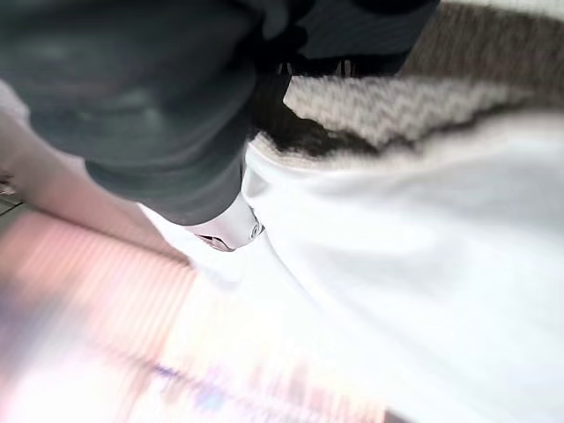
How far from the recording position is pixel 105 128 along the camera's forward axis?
8.0cm

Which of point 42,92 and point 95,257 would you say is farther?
point 95,257

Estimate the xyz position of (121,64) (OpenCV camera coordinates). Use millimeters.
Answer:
(-33, -36, 62)

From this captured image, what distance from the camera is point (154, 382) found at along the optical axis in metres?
1.481

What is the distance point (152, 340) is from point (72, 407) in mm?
480

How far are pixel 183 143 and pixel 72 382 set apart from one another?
6.318 ft

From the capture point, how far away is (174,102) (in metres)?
0.076

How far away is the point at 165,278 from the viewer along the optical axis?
5.647 feet

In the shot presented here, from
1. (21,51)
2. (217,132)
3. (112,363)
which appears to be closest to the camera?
(21,51)

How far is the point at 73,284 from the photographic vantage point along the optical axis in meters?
1.702

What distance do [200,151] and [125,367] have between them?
178.5cm

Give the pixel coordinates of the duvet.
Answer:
(424, 246)

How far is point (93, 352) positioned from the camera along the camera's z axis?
1.539m

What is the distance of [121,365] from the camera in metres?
1.515

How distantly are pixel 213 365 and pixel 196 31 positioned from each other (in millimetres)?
1684

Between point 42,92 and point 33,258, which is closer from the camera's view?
point 42,92

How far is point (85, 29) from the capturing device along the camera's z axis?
5.5cm

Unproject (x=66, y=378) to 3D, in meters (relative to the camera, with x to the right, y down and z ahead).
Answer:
(-1.078, 0.823, 1.485)
